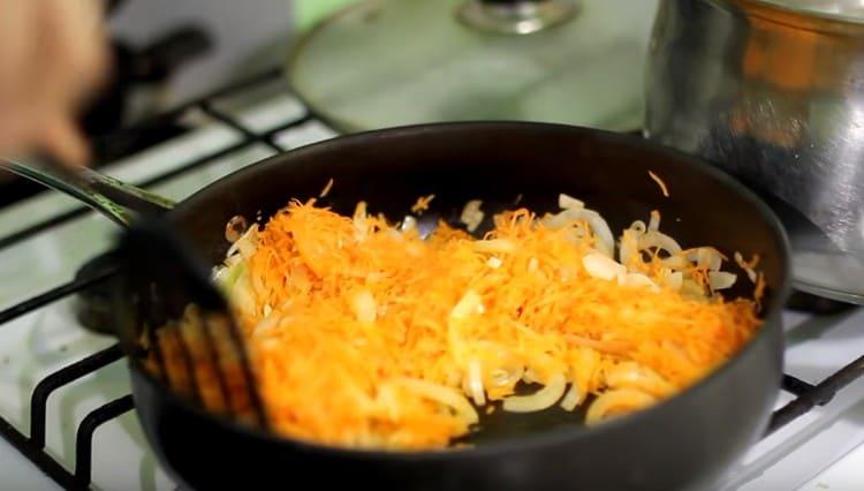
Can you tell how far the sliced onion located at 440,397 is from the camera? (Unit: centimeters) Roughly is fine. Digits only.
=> 73
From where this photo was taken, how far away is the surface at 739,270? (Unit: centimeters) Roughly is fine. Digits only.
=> 77
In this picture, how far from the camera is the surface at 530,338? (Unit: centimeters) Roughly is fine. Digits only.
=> 76
